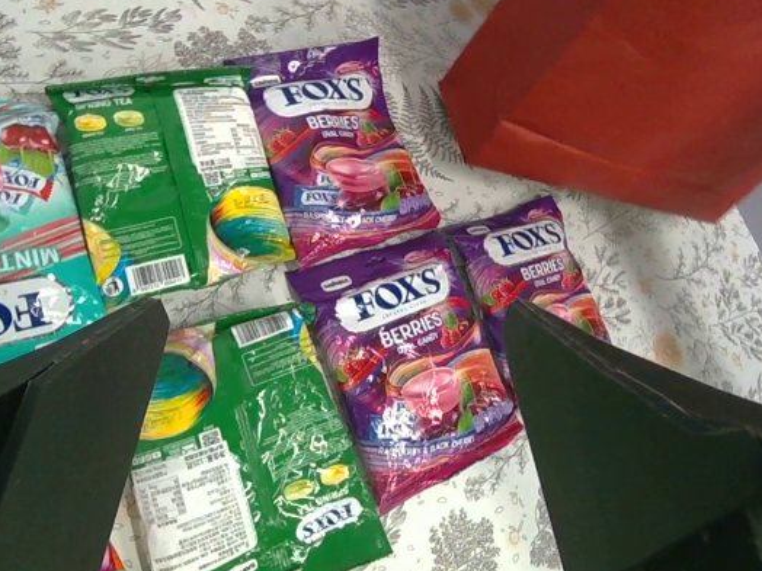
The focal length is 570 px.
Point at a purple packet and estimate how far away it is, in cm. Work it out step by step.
Position in the image: (406, 352)
Endpoints: (365, 251), (453, 473)
Span in the image = √((453 - 365)² + (473 - 251)²) = 239 px
Physical span ≈ 17.1 cm
Depth = focal length · physical span / span in the image = 570 · 17.1 / 239 = 40.8 cm
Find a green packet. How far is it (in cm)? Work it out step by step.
Position in the image: (250, 487)
Endpoints: (134, 487), (347, 428)
Span in the image = √((347 - 134)² + (487 - 428)²) = 221 px
Physical span ≈ 12.7 cm
Depth = focal length · physical span / span in the image = 570 · 12.7 / 221 = 32.8 cm
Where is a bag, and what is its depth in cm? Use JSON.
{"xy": [636, 71], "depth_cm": 39.9}
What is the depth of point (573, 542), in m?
0.107
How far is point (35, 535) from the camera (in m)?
0.088
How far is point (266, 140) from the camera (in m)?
0.414
